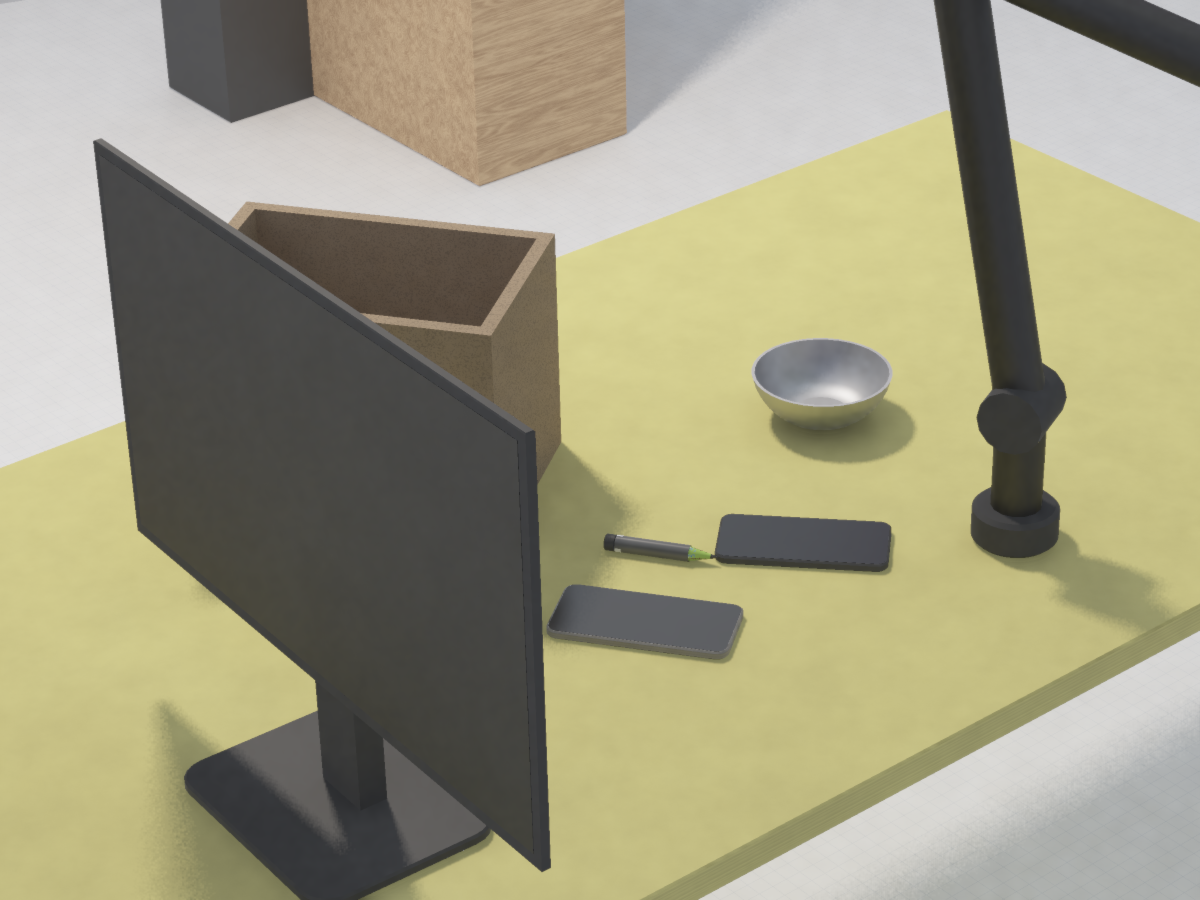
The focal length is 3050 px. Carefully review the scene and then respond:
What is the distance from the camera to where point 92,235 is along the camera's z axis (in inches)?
196.29

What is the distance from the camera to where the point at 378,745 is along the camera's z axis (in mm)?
2370

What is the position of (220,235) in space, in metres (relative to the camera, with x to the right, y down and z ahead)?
(-0.278, -0.157, 2.236)

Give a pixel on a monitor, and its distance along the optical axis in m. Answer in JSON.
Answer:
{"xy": [334, 549], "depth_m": 2.250}

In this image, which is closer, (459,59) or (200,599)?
(200,599)

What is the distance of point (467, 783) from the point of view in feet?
7.20

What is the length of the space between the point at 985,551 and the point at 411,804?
614 mm

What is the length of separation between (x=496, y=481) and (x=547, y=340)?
792 mm

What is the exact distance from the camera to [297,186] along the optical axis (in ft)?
16.83

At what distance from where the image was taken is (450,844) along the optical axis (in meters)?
2.35

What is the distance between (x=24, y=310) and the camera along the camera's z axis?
15.631 feet

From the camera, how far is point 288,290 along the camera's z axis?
2.17 meters

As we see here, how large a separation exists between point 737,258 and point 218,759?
39.11 inches

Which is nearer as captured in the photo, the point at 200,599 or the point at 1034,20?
the point at 200,599

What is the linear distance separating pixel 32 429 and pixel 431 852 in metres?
2.24

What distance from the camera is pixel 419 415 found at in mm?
2073

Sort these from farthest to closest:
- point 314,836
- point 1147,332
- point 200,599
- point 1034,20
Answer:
point 1034,20 > point 1147,332 > point 200,599 > point 314,836

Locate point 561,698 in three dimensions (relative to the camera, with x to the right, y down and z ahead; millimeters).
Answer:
(-32, 206, 2529)
